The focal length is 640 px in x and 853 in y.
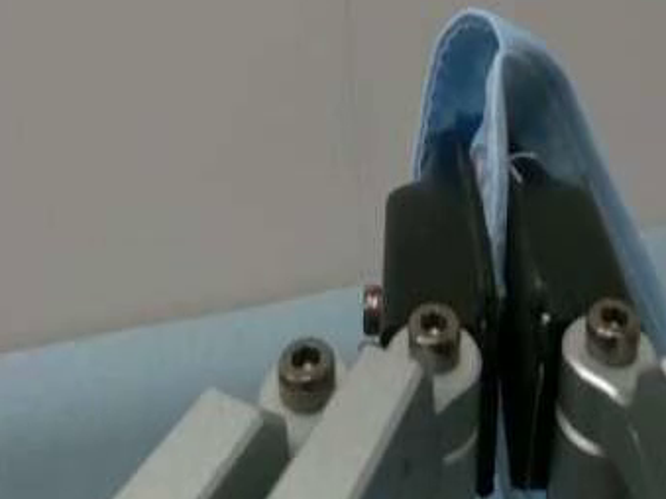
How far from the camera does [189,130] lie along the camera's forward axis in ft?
1.886

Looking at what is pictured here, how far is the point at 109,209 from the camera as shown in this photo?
1.895 feet

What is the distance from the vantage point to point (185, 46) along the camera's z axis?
562 millimetres

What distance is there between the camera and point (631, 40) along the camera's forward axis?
2.001 ft

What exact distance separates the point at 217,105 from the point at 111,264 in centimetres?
13.9

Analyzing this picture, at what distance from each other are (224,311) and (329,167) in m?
0.138

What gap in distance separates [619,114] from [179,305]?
1.495 ft

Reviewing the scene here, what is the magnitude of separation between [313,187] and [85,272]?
0.668 feet

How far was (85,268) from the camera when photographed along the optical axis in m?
0.585

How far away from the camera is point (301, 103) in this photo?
22.94 inches

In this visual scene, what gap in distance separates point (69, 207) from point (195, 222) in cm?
10.3

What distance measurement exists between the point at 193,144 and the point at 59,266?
0.136 metres

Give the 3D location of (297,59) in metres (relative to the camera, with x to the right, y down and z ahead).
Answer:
(-0.031, -0.129, 0.575)

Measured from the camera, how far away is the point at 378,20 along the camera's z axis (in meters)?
0.579

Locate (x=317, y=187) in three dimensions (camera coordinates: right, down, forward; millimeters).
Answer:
(-13, -44, 598)

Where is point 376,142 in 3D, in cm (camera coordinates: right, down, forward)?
(4.2, -7.6, 59.8)

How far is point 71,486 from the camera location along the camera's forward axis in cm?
54.7

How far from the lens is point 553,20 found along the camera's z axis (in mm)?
598
